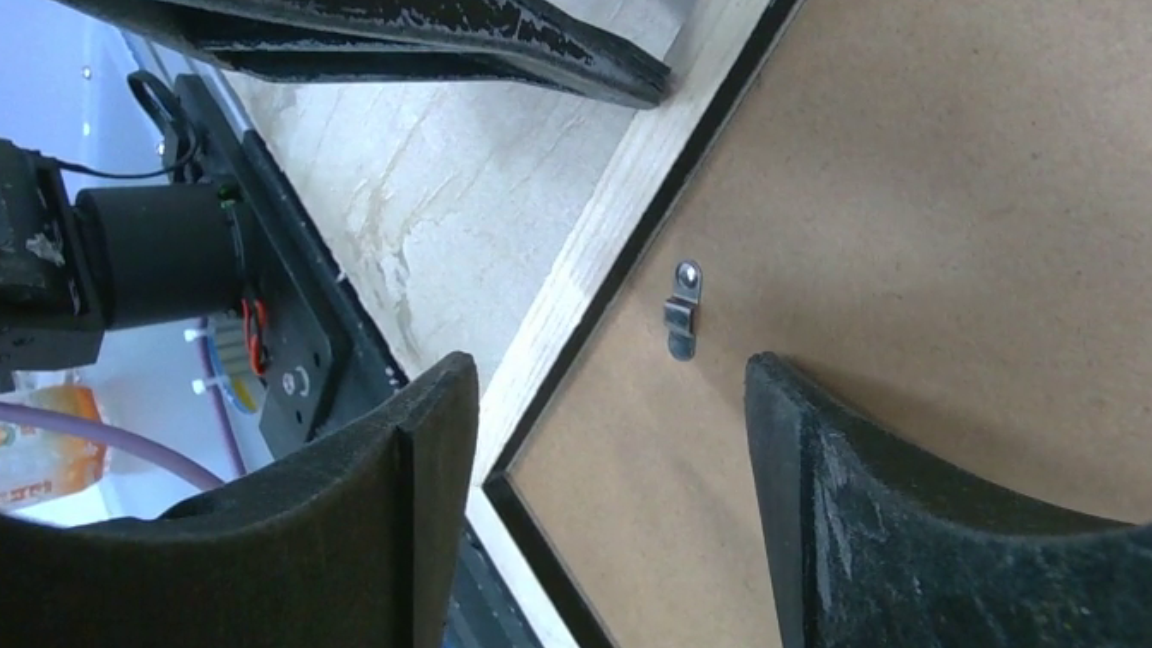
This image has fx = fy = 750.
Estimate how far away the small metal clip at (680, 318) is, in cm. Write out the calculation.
Actual size: about 2.3 cm
Edges: (676, 358), (686, 261)
Size in pixels = sqrt((686 - 676)^2 + (358 - 261)^2) = 98 px
Depth = focal length * actual size / size in pixels = 750 * 2.3 / 98 = 17.6 cm
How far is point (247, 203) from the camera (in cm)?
33.6
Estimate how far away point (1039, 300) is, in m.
0.118
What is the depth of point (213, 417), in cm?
42.7
